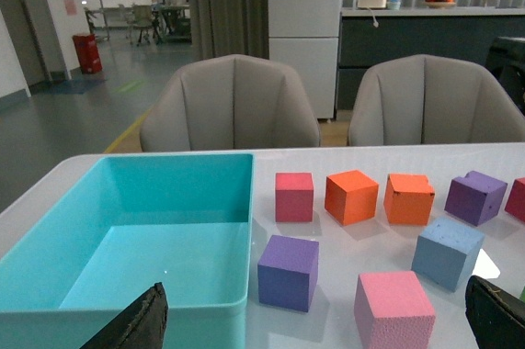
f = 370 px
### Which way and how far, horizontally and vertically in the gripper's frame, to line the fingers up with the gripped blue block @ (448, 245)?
Right: 0.19 metres, down: 0.18 metres.

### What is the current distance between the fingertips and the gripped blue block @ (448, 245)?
About 0.38 metres.

